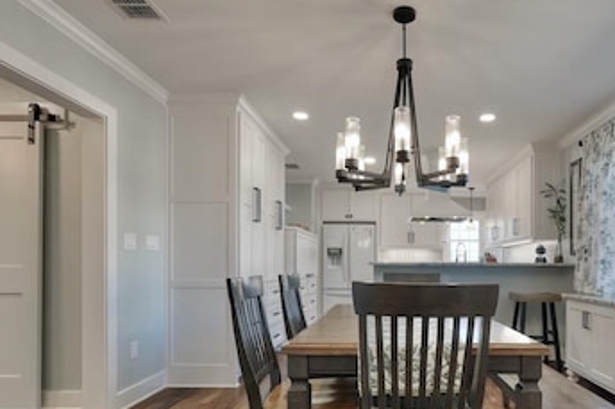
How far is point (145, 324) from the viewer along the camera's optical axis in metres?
3.66

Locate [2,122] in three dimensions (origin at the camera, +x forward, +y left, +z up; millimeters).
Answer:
(3596, 2037, 510)

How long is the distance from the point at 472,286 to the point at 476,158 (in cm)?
472

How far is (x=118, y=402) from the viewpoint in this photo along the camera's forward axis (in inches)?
127

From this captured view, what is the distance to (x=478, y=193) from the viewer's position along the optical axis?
7.36 meters

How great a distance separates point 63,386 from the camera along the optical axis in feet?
11.0

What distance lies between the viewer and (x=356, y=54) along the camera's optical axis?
3.11 metres

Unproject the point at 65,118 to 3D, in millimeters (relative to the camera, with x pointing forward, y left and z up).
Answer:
(3546, 1621, 544)

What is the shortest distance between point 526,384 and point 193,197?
3.19 meters

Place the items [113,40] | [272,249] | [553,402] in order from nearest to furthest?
[553,402] < [113,40] < [272,249]

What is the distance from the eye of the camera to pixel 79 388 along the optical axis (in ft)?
10.8

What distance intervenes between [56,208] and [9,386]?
1.29 m

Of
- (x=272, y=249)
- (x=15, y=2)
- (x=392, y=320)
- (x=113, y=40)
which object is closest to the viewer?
(x=392, y=320)

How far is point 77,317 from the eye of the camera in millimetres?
3366

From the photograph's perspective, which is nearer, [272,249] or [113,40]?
[113,40]

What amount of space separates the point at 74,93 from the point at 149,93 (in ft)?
2.95

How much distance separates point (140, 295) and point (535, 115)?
12.4 feet

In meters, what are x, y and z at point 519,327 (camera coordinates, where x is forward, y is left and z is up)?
(4.09, -2.19, -1.27)

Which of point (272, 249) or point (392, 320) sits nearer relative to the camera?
point (392, 320)

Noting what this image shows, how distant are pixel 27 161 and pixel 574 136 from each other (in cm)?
476

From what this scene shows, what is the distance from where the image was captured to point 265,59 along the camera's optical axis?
3334mm

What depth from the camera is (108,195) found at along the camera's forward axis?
335cm

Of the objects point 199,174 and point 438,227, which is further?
point 438,227
